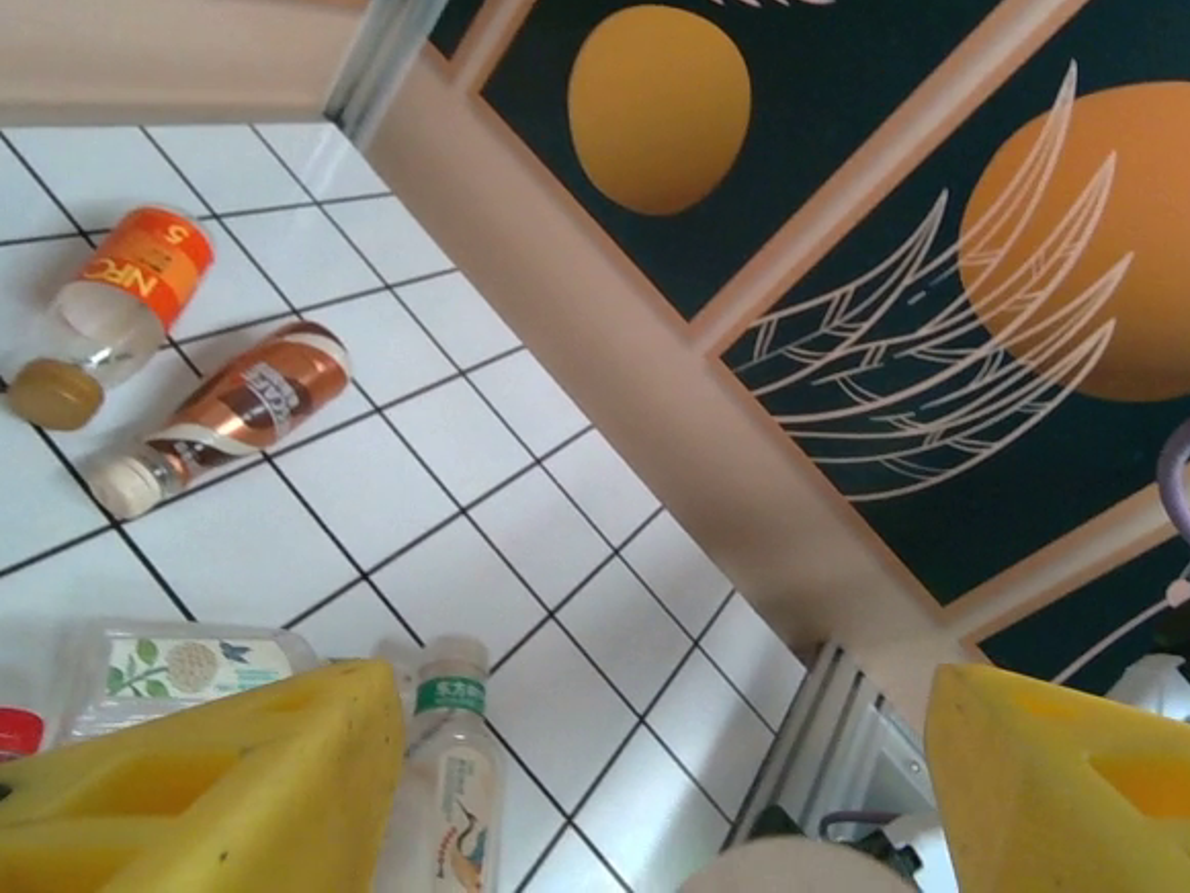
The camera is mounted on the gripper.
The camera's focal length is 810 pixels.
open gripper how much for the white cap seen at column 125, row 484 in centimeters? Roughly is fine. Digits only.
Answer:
3
